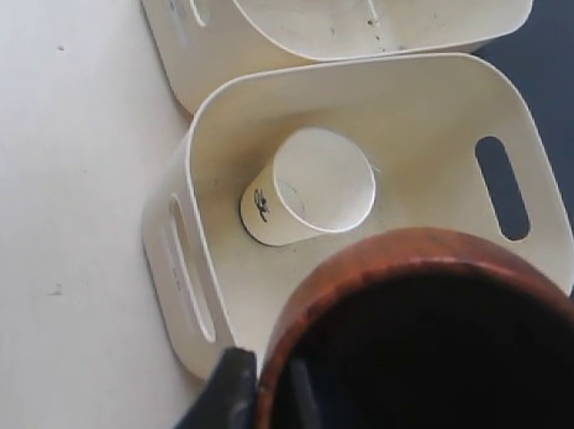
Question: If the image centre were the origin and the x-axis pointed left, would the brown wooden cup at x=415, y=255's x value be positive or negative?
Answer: negative

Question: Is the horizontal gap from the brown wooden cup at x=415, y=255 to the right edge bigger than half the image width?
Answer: no

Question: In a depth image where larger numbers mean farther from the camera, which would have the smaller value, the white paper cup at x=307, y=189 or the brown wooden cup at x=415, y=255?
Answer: the brown wooden cup

